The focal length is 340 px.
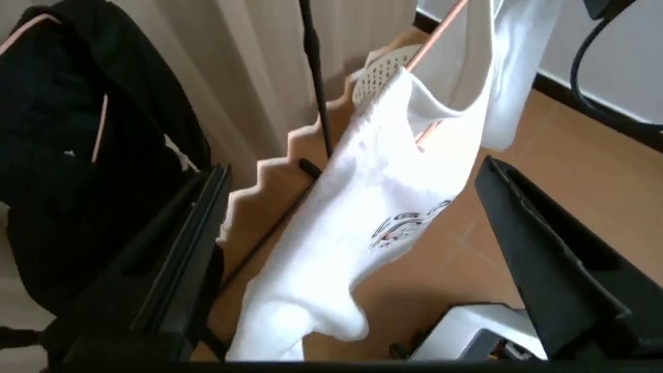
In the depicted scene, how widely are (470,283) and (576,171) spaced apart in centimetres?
63.7

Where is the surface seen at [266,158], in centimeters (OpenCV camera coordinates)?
(-27.2, -12.7, 147.2)

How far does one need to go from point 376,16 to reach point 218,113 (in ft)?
2.734

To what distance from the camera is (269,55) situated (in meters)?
1.102

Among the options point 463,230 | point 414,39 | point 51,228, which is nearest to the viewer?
point 51,228

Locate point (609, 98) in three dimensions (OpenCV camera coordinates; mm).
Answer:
(1112, -350, 1334)

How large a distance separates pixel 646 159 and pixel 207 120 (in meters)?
1.641

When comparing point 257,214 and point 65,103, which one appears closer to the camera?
point 65,103

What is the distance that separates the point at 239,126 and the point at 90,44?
0.733m

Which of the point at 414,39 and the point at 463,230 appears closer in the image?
the point at 463,230

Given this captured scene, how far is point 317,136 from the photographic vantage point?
156.3 centimetres

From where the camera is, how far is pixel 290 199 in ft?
4.720

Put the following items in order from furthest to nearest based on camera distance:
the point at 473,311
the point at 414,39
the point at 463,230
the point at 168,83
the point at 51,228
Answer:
1. the point at 414,39
2. the point at 463,230
3. the point at 473,311
4. the point at 168,83
5. the point at 51,228

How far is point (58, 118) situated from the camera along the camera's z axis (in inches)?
15.82

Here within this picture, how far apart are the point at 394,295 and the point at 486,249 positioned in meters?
0.379

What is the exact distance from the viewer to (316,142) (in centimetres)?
155.5

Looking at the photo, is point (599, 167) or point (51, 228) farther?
point (599, 167)

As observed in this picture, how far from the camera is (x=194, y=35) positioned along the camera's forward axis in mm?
843

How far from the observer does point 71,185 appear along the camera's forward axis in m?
0.370

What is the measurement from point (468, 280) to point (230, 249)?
91.6 cm

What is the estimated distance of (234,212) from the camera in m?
1.440

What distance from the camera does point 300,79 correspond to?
1.298 m

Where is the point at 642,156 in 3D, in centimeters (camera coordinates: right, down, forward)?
(122.8, -11.8, 131.9)
